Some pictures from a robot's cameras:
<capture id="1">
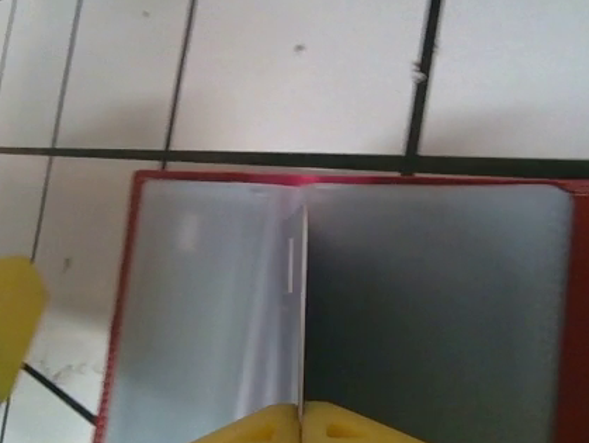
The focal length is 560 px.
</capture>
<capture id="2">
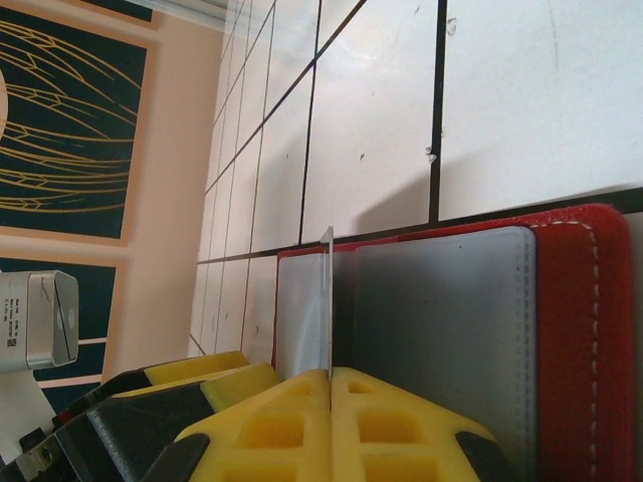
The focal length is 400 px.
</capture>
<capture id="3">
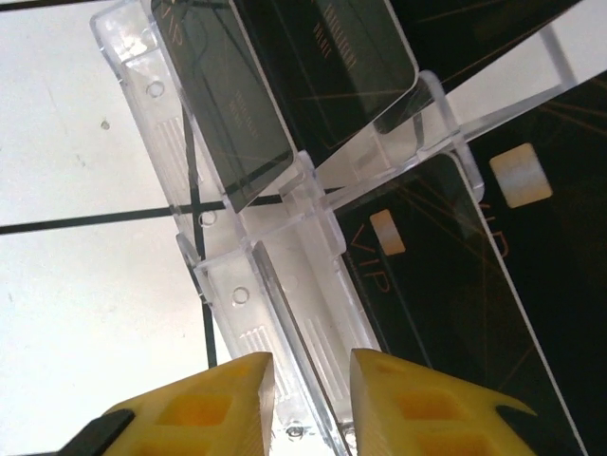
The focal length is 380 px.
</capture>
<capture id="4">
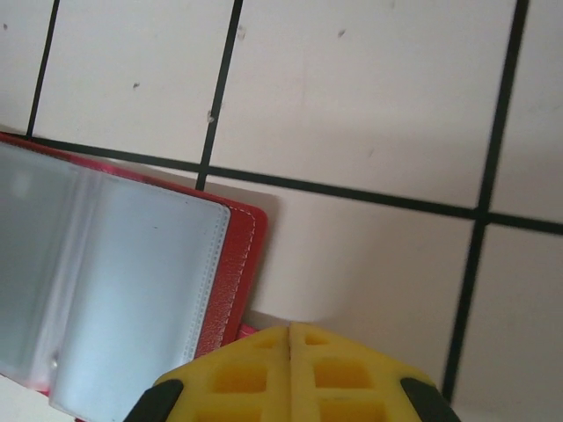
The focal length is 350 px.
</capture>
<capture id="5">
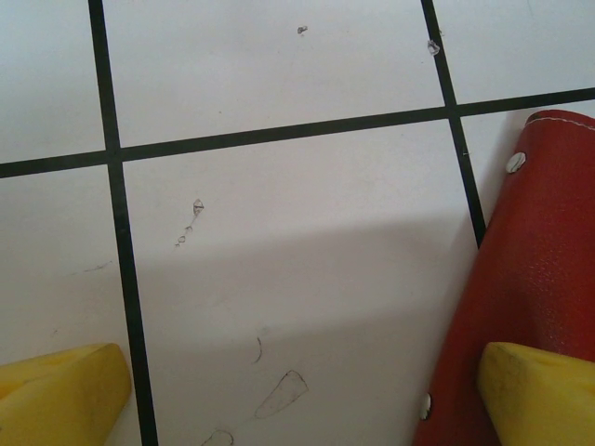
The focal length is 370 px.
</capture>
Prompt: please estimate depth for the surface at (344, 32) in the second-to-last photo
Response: 12.5 cm

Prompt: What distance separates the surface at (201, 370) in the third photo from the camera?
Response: 16.1 cm

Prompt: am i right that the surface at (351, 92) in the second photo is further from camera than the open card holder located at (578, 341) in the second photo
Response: yep

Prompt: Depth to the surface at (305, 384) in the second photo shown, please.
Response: 8.2 cm

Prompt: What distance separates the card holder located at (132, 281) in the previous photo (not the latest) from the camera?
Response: 13.6 cm

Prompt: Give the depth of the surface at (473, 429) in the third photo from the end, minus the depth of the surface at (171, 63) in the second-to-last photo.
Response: -8.9 cm

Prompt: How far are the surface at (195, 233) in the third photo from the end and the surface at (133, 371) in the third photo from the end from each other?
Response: 6.6 cm

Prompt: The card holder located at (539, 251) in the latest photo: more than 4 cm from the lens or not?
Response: yep

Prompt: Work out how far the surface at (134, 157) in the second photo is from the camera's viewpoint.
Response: 60.5 cm

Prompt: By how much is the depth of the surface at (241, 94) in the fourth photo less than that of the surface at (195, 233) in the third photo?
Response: 2.8 cm

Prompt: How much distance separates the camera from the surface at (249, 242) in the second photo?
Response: 29.4 cm

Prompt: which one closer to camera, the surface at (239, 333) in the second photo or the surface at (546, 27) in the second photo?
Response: the surface at (546, 27) in the second photo

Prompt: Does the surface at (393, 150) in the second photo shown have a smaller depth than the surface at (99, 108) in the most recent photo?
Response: nope

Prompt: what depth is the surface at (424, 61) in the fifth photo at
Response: 11.3 cm

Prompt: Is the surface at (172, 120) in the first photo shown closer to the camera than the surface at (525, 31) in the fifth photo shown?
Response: nope

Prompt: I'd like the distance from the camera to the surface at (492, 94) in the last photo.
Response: 11.4 cm

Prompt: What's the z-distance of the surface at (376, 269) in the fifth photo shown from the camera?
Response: 10.3 cm

